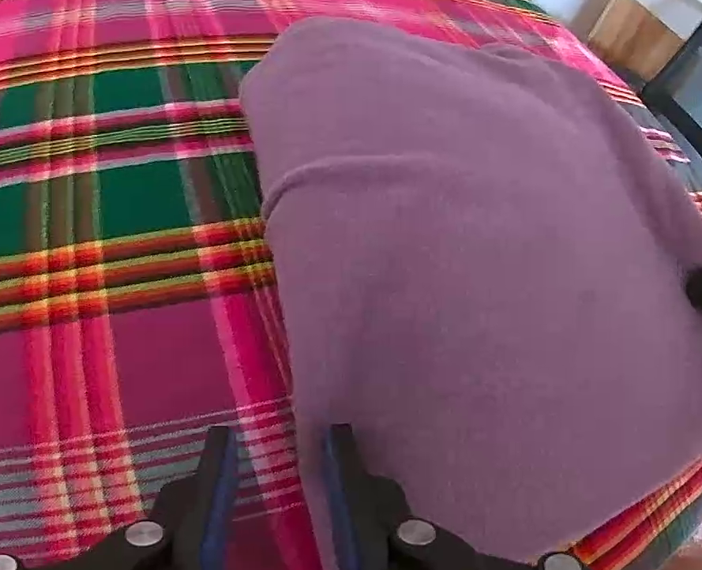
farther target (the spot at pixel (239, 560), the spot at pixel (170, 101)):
The spot at pixel (170, 101).
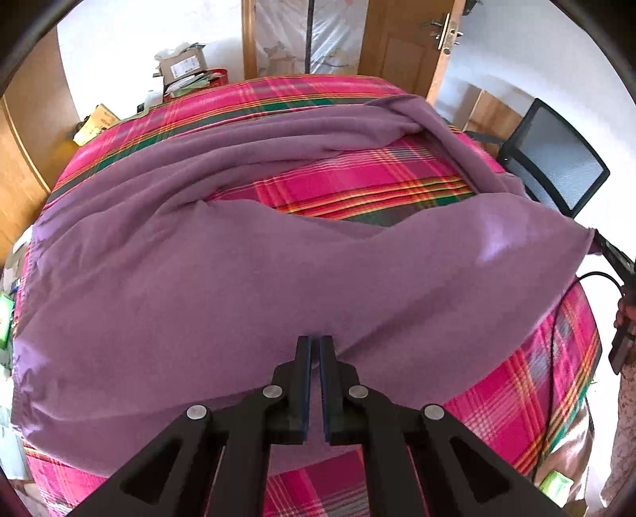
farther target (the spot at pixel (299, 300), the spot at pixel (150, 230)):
The spot at pixel (150, 230).
